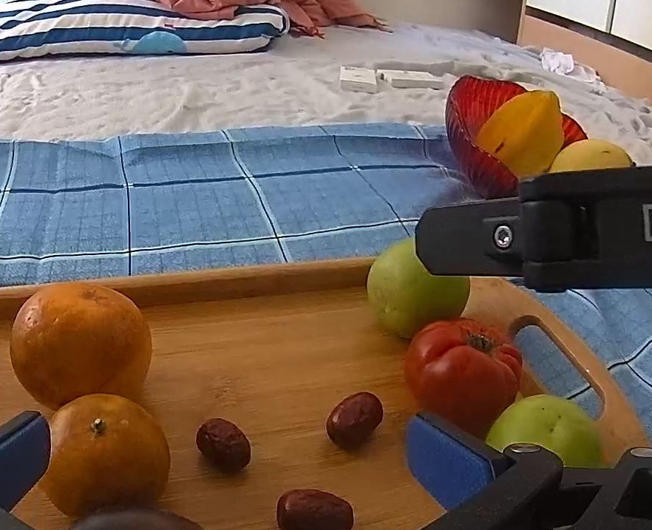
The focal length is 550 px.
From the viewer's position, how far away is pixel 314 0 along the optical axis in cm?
131.5

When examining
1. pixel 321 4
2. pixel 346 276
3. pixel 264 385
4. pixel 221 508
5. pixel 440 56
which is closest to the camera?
pixel 221 508

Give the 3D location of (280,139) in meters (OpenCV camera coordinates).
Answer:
(-0.044, -0.127, 0.547)

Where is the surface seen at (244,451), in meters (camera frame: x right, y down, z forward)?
(-0.033, 0.079, 0.225)

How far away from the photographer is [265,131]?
558 millimetres

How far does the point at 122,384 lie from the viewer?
216mm

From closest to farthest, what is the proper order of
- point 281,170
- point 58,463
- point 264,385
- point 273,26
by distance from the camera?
point 58,463 → point 264,385 → point 281,170 → point 273,26

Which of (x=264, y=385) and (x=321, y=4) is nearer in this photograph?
(x=264, y=385)

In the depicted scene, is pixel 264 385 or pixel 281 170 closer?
pixel 264 385

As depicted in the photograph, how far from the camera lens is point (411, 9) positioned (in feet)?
5.31

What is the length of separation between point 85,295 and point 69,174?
26.2 centimetres

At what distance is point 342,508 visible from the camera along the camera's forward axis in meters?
0.20

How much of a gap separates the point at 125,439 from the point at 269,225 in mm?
255

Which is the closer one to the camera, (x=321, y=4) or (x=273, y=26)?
(x=273, y=26)

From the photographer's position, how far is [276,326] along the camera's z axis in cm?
31.4

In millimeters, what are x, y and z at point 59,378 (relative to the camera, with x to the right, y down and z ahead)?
(-107, 46, 203)

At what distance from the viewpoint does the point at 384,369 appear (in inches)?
11.69

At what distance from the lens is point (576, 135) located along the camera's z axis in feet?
1.89

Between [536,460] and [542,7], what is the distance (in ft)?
5.60

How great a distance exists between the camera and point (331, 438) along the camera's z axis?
24.7 cm

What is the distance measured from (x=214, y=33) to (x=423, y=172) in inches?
22.66

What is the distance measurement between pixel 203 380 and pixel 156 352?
0.106ft

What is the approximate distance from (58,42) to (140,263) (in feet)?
2.38
